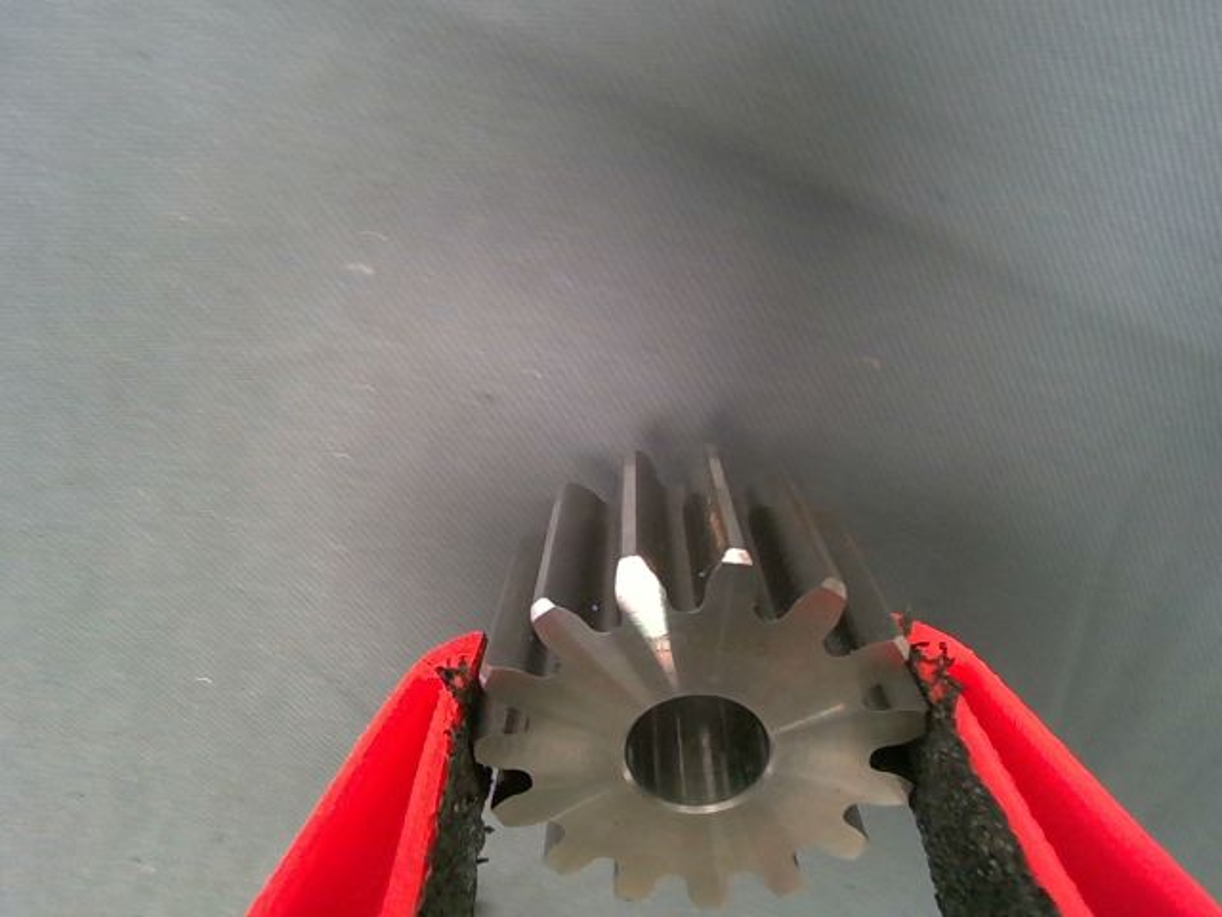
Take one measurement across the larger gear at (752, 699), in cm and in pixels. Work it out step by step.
Actual span: about 4.5 cm
Opposite edges: (496, 624), (899, 743)
Span in the image = sqrt((899 - 496)^2 + (743 - 624)^2) = 420 px
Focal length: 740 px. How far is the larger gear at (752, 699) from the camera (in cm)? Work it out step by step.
Depth = focal length * actual span / span in the image = 740 * 4.5 / 420 = 7.9 cm
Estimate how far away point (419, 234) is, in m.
0.099
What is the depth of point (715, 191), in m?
0.101
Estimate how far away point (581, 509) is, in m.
0.094
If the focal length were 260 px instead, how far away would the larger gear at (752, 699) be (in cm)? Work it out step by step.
Depth = focal length * actual span / span in the image = 260 * 4.5 / 420 = 2.8 cm
